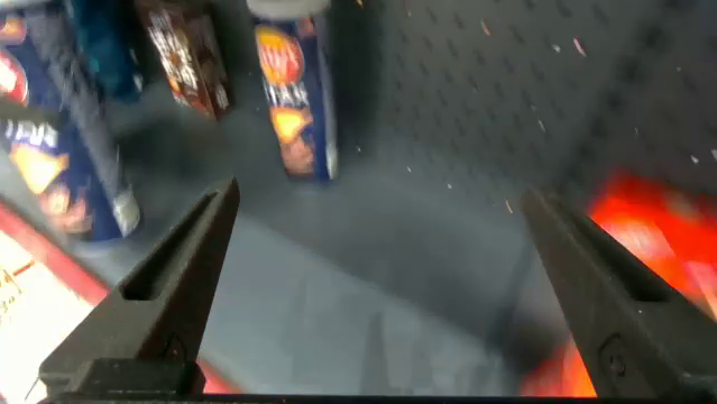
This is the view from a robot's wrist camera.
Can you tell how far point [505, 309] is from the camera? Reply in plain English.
Maybe 0.35 metres.
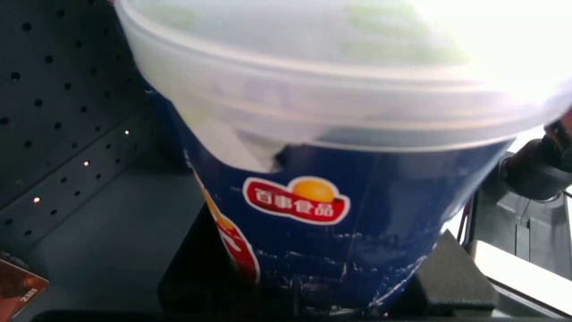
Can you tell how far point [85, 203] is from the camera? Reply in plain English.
Maybe 0.29 metres.
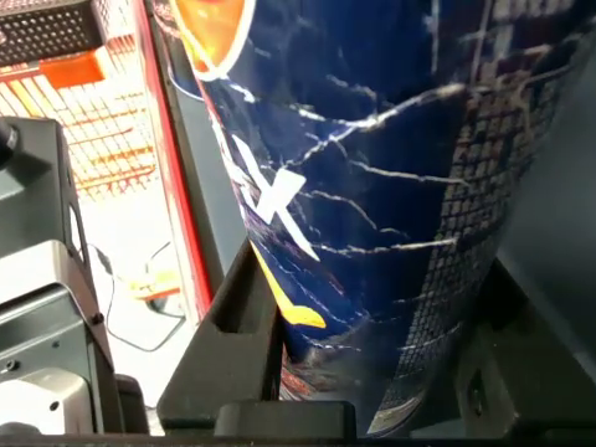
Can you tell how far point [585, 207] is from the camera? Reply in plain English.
Maybe 0.22 metres.
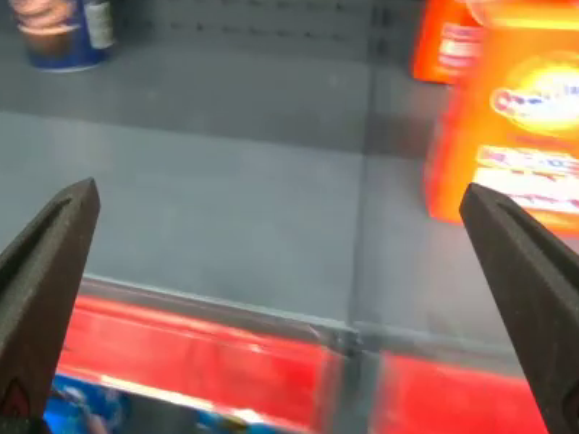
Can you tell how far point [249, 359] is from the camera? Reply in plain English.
Maybe 0.20 metres.
